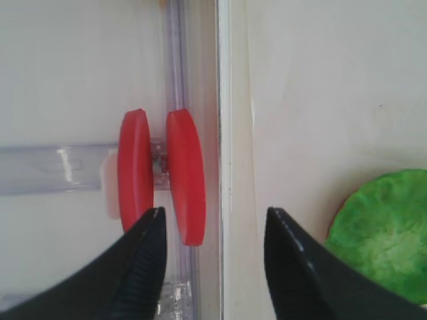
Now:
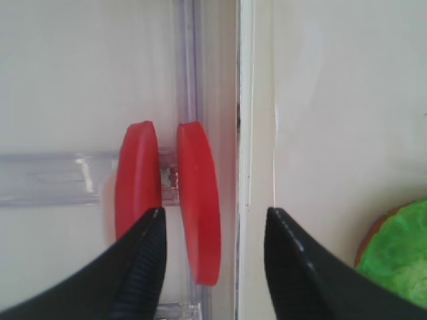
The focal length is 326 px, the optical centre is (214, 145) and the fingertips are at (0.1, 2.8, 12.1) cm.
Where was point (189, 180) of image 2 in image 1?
[178, 161]
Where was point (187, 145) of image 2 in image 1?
[177, 130]
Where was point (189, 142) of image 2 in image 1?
[179, 127]
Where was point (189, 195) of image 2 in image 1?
[179, 174]
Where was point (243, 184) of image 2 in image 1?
[225, 169]
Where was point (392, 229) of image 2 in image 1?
[354, 204]
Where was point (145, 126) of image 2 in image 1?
[140, 114]
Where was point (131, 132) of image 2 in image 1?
[127, 118]
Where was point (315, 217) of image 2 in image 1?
[290, 195]
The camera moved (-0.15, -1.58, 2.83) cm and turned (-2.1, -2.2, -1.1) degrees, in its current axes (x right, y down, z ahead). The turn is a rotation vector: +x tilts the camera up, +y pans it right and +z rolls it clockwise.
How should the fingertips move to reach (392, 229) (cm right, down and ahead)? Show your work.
Match in image 1: (354, 204)
Lens distortion: small
With the camera's turn undone = (354, 204) rotated by (2.1, 2.2, 1.1) degrees = (367, 195)
Parallax in y = 195 - 229 = -34 px
Pixels from centre = 195 - 145 = 50 px
Depth = (focal length * move down - pixels from centre * move ahead) / parallax = (326 * (-1.58) - 50 * 2.83) / (-34) = (-515.08 - 141.5) / (-34) = -656.58 / (-34) = 19.3 cm
Right of the camera ~ 10.4 cm
Down from the camera ~ 4.9 cm
Offset = (right, down, depth) - fingertips = (10.4, 4.9, 19.3) - (0.1, 2.8, 12.1) = (10.3, 2.1, 7.2) cm
Is that point where the fingertips would close? no
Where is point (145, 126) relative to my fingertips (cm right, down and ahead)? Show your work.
Match in image 1: (140, 114)
Lens distortion: small
With the camera's turn undone = (140, 114) rotated by (2.1, 2.2, 1.1) degrees = (153, 101)
Parallax in y = 101 - 126 = -25 px
Pixels from centre = 101 - 145 = -44 px
Depth = (focal length * move down - pixels from centre * move ahead) / parallax = (326 * (-1.58) - (-44) * 2.83) / (-25) = (-515.08 - (-124.52)) / (-25) = -390.56 / (-25) = 15.6 cm
Right of the camera = (x - centre x) * depth / focal length = (145 - 214) * 15.6 / 326 = -3.3 cm
Down from the camera = (y - centre y) * depth / focal length = (126 - 145) * 15.6 / 326 = -0.9 cm
Offset = (right, down, depth) - fingertips = (-3.3, -0.9, 15.6) - (0.1, 2.8, 12.1) = (-3.4, -3.7, 3.5) cm
Is that point where the fingertips would close? no
